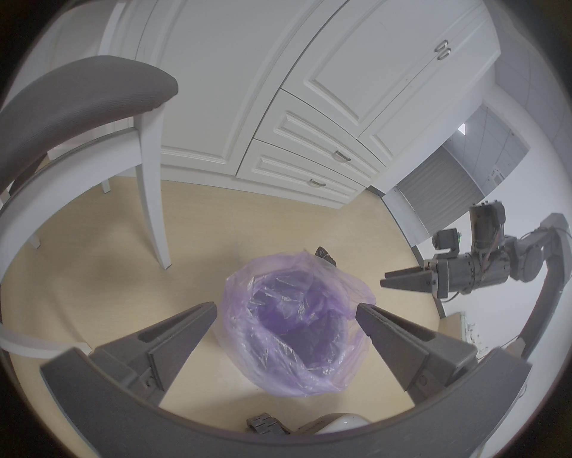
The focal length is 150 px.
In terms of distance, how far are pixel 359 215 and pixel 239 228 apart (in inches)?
43.79

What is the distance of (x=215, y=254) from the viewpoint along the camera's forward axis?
46.8 centimetres

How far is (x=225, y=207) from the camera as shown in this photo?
59.4 cm

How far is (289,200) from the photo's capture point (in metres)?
0.845

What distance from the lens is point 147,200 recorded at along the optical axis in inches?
6.59

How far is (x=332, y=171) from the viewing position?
2.362ft

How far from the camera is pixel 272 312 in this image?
0.251 m

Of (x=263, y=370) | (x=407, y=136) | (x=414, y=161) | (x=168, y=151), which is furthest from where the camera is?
(x=414, y=161)

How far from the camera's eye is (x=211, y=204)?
56.3 cm

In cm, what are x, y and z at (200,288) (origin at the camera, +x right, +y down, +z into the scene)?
(-24.4, 16.7, 38.7)

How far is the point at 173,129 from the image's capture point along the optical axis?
34.8 cm

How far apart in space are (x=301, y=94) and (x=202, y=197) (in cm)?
50.4

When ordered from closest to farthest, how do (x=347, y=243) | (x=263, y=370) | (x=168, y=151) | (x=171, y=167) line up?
(x=263, y=370) → (x=168, y=151) → (x=171, y=167) → (x=347, y=243)

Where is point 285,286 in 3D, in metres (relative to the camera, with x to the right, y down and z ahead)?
(-0.001, 0.102, 0.266)

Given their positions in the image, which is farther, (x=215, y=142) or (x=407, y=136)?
(x=407, y=136)

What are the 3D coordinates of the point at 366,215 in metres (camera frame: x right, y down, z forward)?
(0.781, -0.135, 1.399)

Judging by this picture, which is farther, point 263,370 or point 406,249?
point 406,249

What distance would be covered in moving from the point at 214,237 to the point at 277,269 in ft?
1.064

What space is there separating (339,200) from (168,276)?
98.5cm

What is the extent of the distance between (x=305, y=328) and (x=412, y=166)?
2.591m

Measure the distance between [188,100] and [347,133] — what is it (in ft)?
1.877

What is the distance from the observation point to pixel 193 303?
355 millimetres
